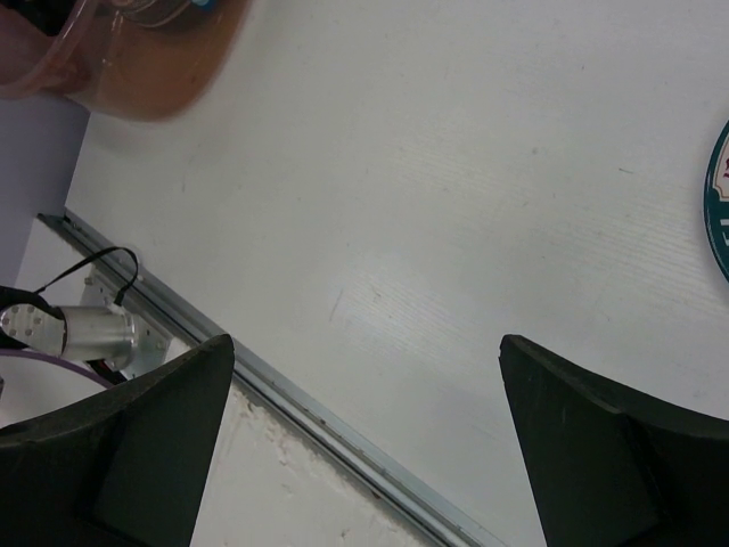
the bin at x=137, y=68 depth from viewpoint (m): 0.45
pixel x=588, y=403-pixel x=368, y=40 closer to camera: pixel x=588, y=403
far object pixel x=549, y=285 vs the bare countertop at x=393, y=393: bare countertop at x=393, y=393
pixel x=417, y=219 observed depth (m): 0.37
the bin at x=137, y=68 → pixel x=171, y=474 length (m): 0.47
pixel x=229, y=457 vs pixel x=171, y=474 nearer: pixel x=171, y=474
